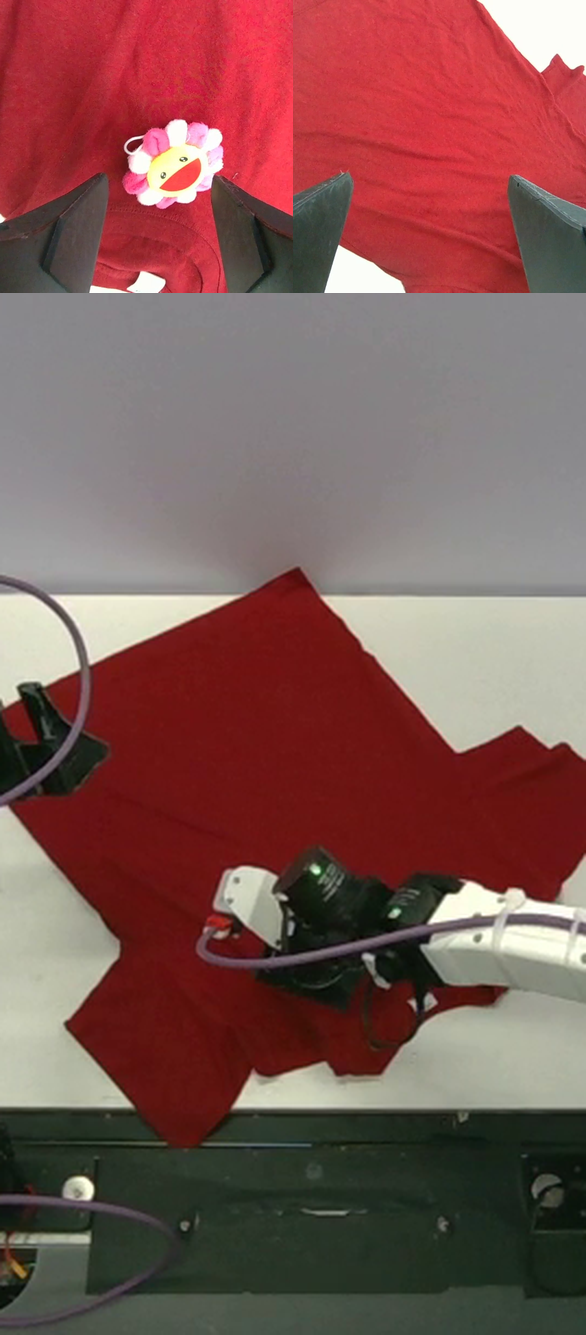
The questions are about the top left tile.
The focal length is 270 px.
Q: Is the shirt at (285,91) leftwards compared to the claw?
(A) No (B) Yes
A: A
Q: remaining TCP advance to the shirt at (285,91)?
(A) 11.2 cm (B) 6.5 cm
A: B
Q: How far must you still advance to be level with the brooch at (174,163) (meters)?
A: 0.014 m
